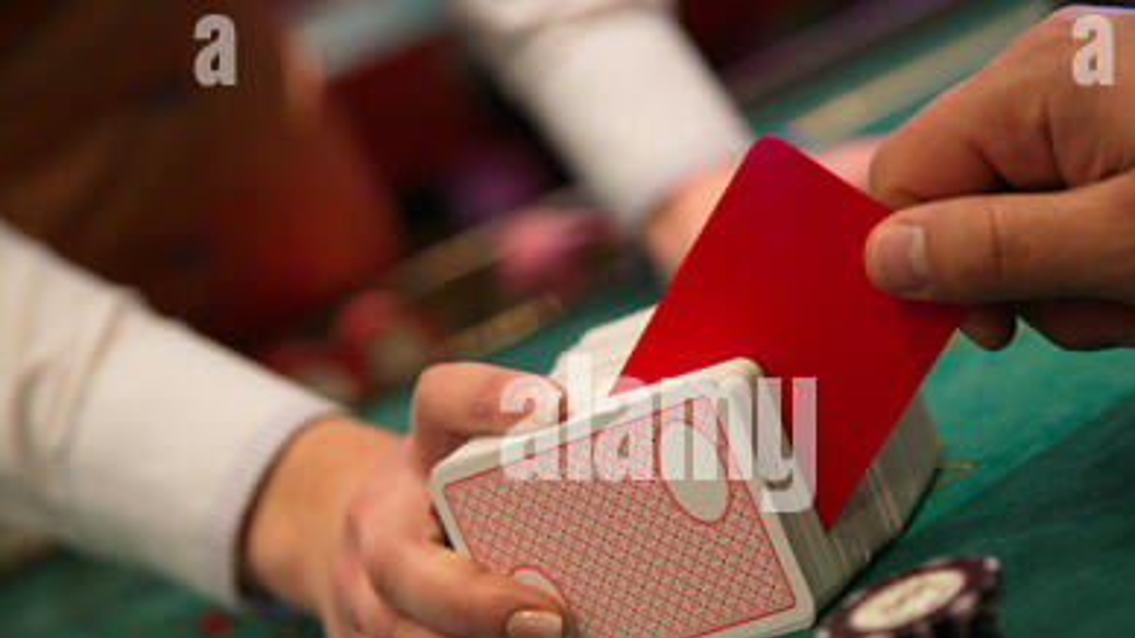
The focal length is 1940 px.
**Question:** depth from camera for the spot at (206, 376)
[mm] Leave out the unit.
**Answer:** 653

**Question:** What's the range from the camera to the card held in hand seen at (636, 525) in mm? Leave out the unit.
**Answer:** 465

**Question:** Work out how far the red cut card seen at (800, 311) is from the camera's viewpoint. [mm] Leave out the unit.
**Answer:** 459

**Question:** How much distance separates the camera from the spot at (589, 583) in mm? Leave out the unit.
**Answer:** 475

